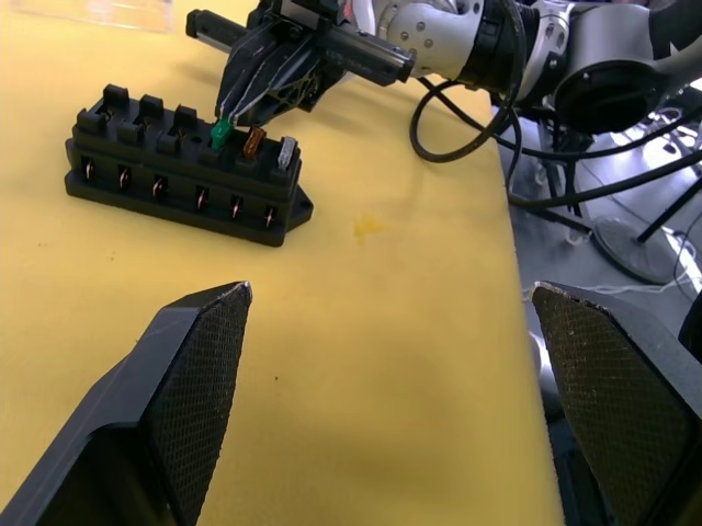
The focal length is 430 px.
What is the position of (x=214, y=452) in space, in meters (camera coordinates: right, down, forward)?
(-0.025, 0.035, 0.080)

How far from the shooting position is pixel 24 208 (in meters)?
0.176

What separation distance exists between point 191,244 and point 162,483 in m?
0.139

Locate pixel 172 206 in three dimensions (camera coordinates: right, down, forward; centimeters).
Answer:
(-7.8, -2.4, 19.0)

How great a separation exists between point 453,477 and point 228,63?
19.2cm

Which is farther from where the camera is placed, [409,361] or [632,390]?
[409,361]

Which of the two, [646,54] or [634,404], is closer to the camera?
[634,404]

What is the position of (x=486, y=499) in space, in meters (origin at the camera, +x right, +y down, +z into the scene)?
(0.047, 0.082, 0.147)

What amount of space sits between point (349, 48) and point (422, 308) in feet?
0.451

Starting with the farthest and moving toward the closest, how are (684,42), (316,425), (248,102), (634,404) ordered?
1. (684,42)
2. (248,102)
3. (316,425)
4. (634,404)

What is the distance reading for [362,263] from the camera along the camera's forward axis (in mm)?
211

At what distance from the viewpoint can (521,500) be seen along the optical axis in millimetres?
150

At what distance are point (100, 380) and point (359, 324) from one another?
127mm

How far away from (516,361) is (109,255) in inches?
7.08

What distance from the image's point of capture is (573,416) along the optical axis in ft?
0.282

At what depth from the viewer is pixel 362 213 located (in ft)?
0.779

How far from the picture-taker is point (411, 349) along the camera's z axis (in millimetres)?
183

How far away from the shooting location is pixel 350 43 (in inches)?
8.69

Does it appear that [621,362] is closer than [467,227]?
Yes

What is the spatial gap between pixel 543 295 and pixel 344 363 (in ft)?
0.292

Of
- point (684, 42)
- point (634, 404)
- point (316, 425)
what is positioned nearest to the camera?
point (634, 404)

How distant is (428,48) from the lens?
0.298 meters

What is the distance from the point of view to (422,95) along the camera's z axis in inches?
14.42
